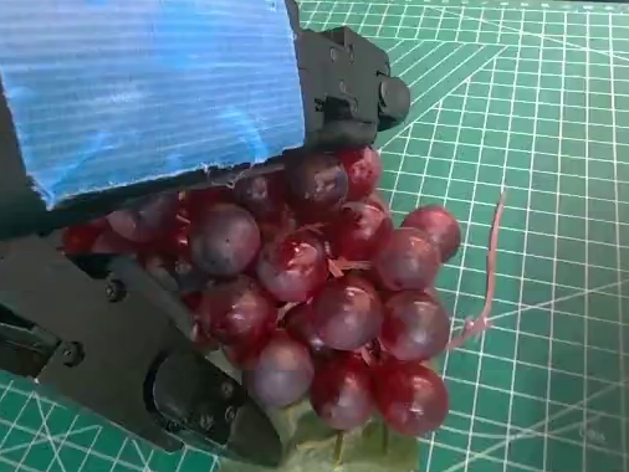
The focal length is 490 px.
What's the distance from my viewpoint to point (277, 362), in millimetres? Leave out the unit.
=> 107
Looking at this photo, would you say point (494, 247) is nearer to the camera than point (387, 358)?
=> no
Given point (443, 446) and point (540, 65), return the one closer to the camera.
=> point (443, 446)
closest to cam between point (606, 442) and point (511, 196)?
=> point (606, 442)
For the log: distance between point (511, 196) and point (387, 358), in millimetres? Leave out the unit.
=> 93
